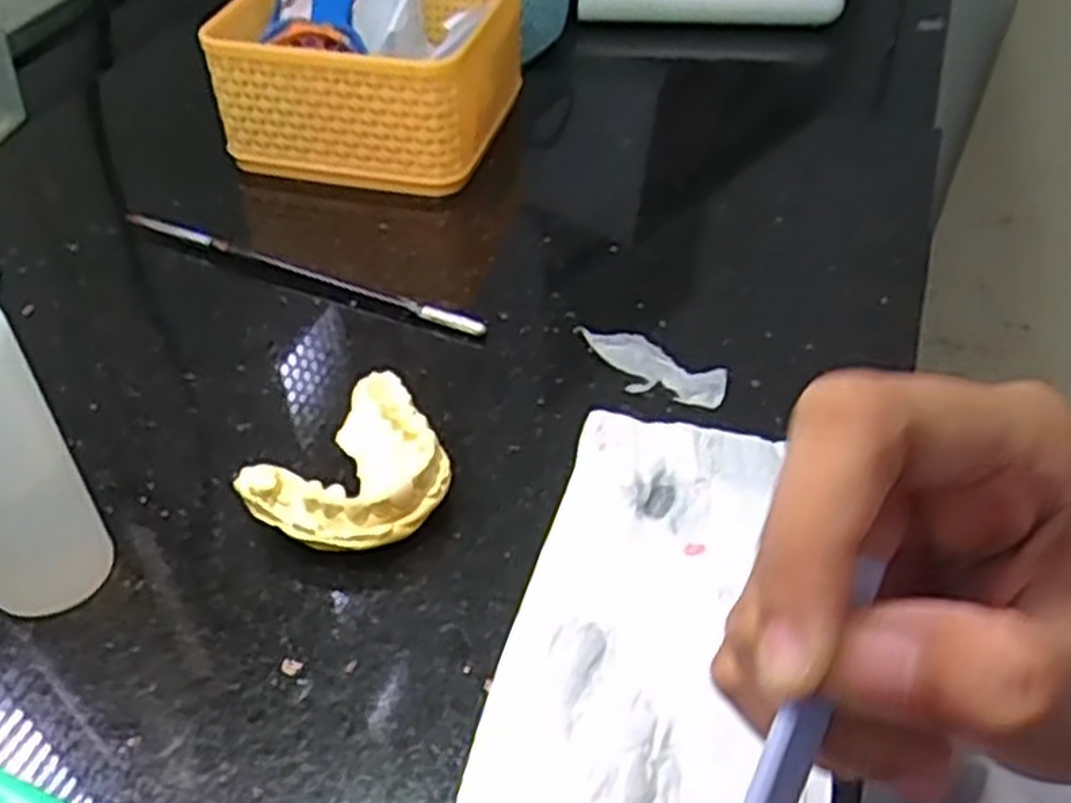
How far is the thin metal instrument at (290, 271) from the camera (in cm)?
41.8
